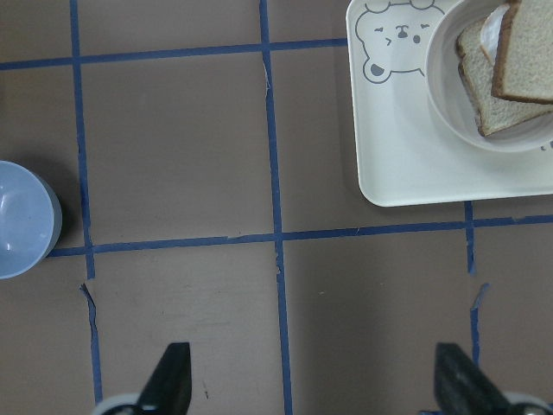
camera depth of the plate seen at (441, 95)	19.8 inches.
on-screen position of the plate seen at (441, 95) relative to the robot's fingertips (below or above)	Above.
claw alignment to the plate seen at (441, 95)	Right by 7.4 inches / up by 6.3 inches.
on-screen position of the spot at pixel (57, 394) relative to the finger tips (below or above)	Below.
